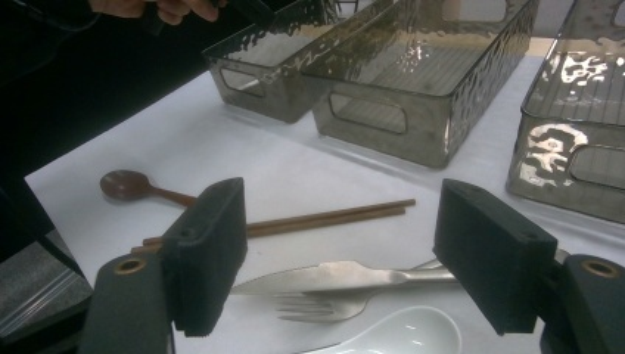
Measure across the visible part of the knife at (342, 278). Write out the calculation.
Real size ≈ 1.9 cm
Endpoints: (341, 261), (343, 289)
Size in pixels = √((343 - 341)² + (289 - 261)²) = 28 px
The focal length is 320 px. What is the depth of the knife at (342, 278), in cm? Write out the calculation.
Depth = focal length × real size / size in pixels = 320 × 1.9 / 28 = 21.7 cm
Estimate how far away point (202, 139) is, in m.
0.421
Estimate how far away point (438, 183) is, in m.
0.279
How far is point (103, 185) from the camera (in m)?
0.357
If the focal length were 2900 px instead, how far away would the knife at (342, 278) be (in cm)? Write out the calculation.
Depth = focal length × real size / size in pixels = 2900 × 1.9 / 28 = 196.8 cm
